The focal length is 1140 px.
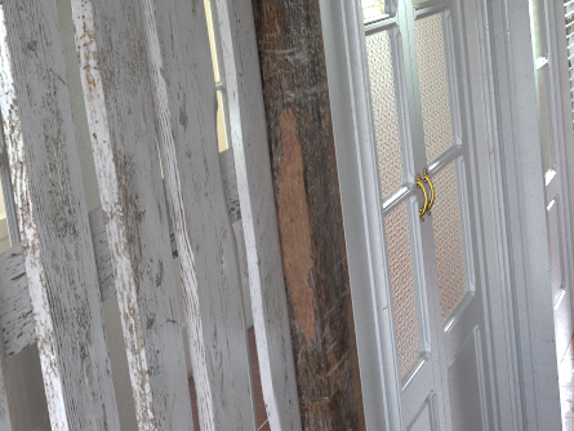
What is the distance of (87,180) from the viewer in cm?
403

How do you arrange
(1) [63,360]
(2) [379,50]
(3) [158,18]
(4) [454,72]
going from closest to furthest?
(1) [63,360] < (3) [158,18] < (2) [379,50] < (4) [454,72]

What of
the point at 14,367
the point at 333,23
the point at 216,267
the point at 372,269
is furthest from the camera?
the point at 14,367

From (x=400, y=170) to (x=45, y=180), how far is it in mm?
1507

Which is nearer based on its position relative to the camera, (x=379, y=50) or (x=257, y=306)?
(x=257, y=306)

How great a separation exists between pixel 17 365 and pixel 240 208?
2.16 meters

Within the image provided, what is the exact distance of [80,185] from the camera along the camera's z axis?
1.41 metres

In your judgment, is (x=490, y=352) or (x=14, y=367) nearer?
(x=490, y=352)

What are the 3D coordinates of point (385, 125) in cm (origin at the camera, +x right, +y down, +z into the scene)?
(23, -21, 264)

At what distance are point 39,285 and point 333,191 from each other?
35.0 inches

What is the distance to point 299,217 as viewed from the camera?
201 cm

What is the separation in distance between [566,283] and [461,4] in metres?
1.94

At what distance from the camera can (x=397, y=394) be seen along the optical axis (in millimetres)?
2389

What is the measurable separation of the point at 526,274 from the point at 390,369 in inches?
50.9

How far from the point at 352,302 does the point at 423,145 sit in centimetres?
78

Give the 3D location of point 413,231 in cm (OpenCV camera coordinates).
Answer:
(31, 4, 282)

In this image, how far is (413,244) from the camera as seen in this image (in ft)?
9.27

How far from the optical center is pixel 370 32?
2.54 metres

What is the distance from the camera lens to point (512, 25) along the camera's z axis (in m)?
3.39

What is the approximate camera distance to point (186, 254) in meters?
1.69

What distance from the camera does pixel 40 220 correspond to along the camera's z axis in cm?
133

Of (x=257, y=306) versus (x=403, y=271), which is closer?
(x=257, y=306)

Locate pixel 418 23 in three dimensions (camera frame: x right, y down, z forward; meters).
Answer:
(0.34, -0.49, 2.93)
